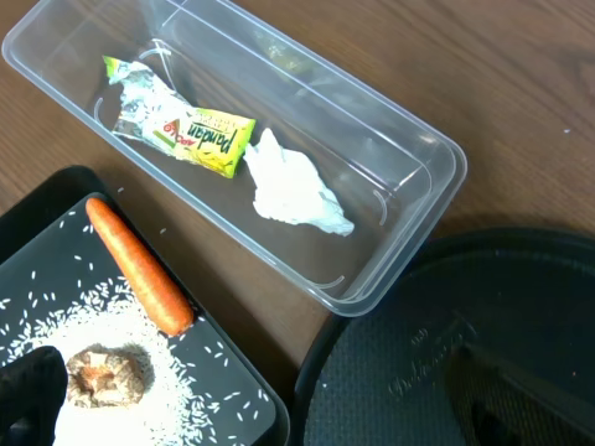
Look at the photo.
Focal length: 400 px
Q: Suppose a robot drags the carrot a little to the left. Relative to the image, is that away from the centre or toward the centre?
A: away from the centre
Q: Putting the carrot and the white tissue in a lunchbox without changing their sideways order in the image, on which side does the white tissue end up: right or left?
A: right
